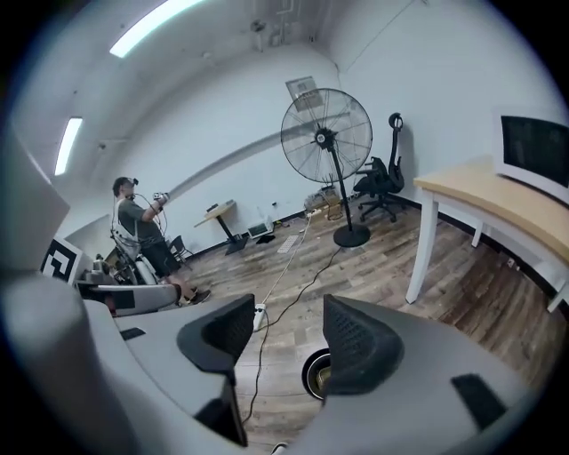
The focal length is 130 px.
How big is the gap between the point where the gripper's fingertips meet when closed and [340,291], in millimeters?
1061

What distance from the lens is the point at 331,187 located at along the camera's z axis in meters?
2.233

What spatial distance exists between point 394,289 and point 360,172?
1236 mm

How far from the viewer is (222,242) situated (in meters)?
2.842

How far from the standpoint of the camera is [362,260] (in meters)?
1.151

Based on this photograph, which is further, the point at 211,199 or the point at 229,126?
the point at 211,199

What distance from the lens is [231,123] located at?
1.851 meters

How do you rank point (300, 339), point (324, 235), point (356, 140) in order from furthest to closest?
1. point (324, 235)
2. point (356, 140)
3. point (300, 339)

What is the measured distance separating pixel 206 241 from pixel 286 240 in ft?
6.518

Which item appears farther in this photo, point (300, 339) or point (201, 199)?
point (201, 199)

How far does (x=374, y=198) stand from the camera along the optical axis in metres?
1.975

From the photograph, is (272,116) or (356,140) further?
(272,116)

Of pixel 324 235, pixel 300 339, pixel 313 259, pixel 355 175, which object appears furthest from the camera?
pixel 355 175

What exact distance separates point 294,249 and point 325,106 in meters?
1.553

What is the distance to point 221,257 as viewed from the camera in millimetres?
2377

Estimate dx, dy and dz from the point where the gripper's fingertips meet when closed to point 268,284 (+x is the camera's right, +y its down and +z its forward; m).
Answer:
(-0.180, 0.520, 1.241)

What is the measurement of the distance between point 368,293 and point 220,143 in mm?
2865

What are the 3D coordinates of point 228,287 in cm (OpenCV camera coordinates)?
(-73.4, 72.1, 154.3)

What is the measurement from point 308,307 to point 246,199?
83.88 inches

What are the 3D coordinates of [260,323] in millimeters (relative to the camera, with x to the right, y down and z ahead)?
(-217, 760, 957)

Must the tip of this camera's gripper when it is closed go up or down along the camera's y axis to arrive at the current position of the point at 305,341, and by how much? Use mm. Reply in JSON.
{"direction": "down", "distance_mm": 679}

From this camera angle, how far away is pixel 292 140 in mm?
1105

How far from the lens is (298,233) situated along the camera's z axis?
207.9 cm

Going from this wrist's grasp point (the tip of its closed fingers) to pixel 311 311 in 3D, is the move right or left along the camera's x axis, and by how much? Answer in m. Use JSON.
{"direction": "right", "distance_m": 0.191}

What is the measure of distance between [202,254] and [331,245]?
292.4 cm

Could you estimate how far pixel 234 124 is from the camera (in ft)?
6.138

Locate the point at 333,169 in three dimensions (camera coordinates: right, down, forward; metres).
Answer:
(0.454, -0.586, 1.215)
